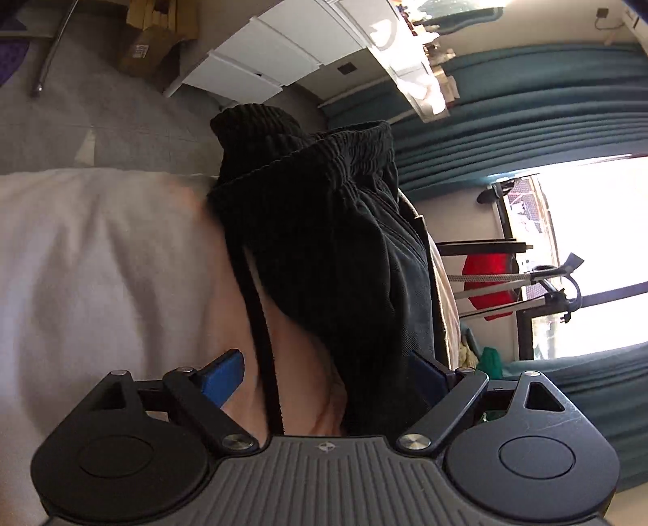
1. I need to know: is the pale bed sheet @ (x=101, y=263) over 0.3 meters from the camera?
no
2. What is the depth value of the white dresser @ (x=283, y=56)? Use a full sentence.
The white dresser @ (x=283, y=56) lies at roughly 0.762 meters from the camera.
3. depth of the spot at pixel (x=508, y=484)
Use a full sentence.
The camera depth at the spot at pixel (x=508, y=484) is 0.042 meters.
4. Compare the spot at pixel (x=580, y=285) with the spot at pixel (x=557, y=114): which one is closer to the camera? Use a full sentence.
Of the spot at pixel (x=580, y=285) and the spot at pixel (x=557, y=114), the shallower in depth is the spot at pixel (x=557, y=114).
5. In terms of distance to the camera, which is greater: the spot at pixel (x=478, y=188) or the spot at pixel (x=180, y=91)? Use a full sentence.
Measured from the camera, the farther of the spot at pixel (x=478, y=188) and the spot at pixel (x=180, y=91) is the spot at pixel (x=478, y=188).
